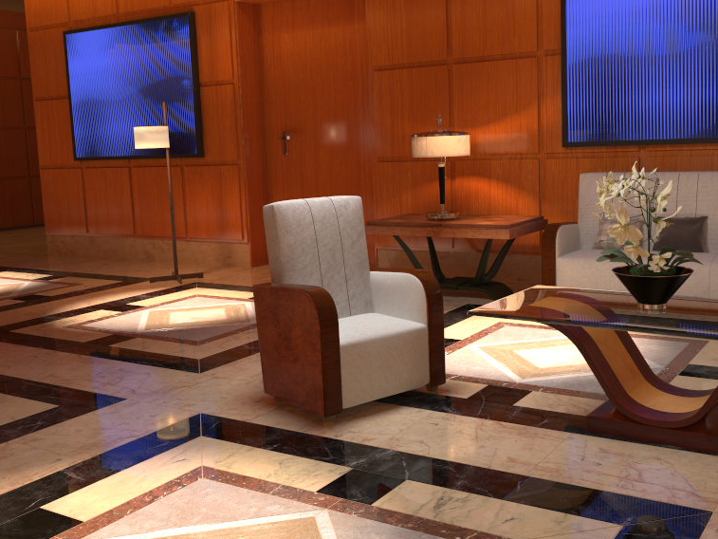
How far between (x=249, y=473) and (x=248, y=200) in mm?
5516

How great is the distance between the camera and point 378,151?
7.49 meters

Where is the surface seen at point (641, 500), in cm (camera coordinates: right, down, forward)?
(96, 78, 284)

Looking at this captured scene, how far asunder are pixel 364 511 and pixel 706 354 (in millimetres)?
2593

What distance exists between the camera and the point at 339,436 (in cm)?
360

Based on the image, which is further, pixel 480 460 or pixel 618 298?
pixel 618 298

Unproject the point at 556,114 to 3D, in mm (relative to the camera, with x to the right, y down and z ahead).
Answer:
(1549, -1218, 6525)

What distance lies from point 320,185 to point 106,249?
2967 millimetres

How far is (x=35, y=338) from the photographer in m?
5.77

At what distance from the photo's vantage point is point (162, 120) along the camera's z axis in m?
8.87

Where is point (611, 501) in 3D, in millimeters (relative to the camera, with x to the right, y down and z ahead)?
(855, 786, 2840)

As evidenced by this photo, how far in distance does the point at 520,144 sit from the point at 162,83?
4036mm

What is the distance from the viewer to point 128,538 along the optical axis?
276 centimetres

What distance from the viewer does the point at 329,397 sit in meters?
3.72

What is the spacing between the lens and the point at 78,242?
1009cm

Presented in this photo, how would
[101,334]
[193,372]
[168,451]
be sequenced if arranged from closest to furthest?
[168,451]
[193,372]
[101,334]

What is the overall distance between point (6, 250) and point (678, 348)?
8.96 metres

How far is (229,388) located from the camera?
14.4 feet

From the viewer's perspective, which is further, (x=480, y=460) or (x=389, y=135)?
(x=389, y=135)

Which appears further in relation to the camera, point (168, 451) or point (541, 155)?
point (541, 155)

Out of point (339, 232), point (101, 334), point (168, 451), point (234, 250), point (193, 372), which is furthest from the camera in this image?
point (234, 250)

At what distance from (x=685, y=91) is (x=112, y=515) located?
484cm

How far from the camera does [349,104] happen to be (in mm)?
8034
